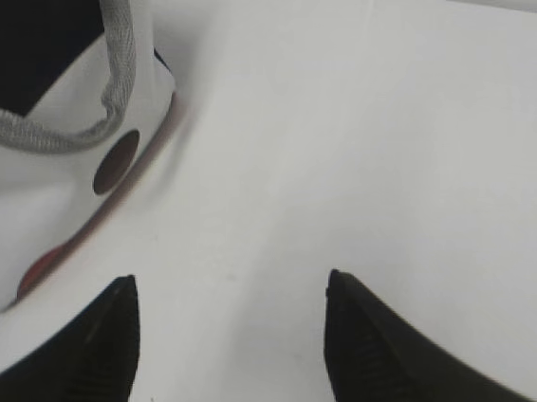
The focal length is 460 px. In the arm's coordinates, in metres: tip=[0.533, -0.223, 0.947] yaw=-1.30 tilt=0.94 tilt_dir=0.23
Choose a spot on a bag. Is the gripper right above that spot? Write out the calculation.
Bag: pixel (26, 160)
Where the gripper would land: (210, 399)
Error right in the picture: about -0.097 m
Error up in the picture: about 0.104 m
Picture right, in the arm's axes = (cos(yaw), sin(yaw)) = (cos(-1.30), sin(-1.30)) = (0.267, -0.964)
Picture up, in the arm's axes = (-sin(yaw), cos(yaw)) = (0.964, 0.267)
Move = error right * picture right + error up * picture up = -0.097 * (0.267, -0.964) + 0.104 * (0.964, 0.267) = (0.074, 0.121) m
Target = tip + move = (0.533, -0.223) + (0.074, 0.121) = (0.607, -0.102) m
Length of the move = sqrt(0.074^2 + 0.121^2) = 0.142 m
Lined up (within 0.02 m)? 0.142 >= 0.02, so no
